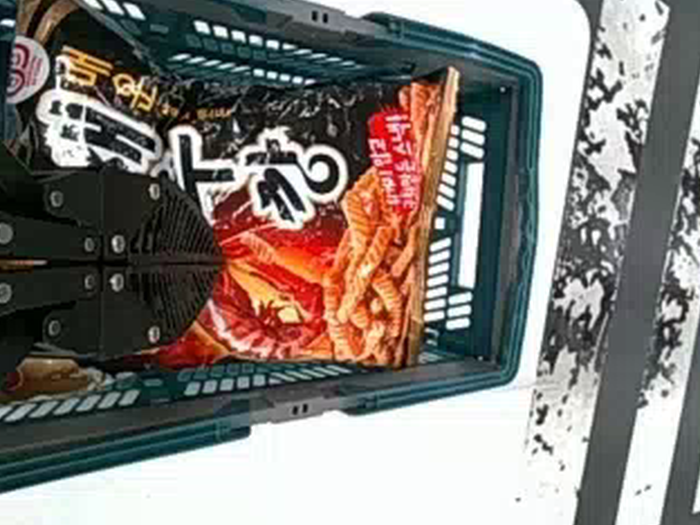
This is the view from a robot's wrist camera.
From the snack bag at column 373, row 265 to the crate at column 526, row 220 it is 10.4 cm.
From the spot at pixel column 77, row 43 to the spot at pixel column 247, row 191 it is 10.1 cm.
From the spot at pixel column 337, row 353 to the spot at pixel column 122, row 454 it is 12.0 cm.
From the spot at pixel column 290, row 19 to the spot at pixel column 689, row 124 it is 242.4 cm.
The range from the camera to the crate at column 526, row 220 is 30.2 cm.
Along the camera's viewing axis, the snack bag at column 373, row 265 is 27.8 cm out.
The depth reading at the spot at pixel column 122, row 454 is 19.8 cm.
